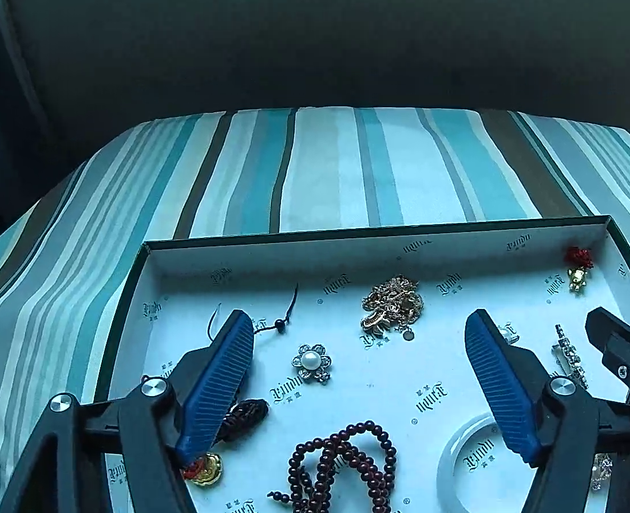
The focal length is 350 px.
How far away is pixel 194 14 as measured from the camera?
470 millimetres

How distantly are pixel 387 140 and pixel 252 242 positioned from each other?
7.14 inches

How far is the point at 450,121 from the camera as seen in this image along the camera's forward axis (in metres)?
0.354

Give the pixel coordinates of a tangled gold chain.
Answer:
(392,304)

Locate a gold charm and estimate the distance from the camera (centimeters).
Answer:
[205,470], 15.2 centimeters

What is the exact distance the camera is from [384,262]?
220mm

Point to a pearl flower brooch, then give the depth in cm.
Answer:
(312,362), 18.7 cm

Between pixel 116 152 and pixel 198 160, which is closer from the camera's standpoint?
pixel 198 160

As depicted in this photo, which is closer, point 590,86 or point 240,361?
point 240,361

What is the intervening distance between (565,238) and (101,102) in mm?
803

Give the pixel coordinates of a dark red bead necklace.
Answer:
(343,487)

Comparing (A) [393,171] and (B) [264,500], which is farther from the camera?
(A) [393,171]

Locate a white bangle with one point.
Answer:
(475, 473)

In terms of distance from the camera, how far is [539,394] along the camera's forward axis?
0.217 ft

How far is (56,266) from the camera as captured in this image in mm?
278

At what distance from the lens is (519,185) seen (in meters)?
0.278

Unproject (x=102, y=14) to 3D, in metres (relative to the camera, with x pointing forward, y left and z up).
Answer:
(0.446, 0.415, 0.425)

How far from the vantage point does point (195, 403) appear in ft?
0.249

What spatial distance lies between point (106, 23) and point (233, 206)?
0.527 m

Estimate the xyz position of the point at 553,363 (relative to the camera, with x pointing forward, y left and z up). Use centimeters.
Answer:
(16.9, -13.9, -6.8)

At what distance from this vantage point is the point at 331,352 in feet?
0.643

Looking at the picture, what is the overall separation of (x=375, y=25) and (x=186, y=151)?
0.373 meters
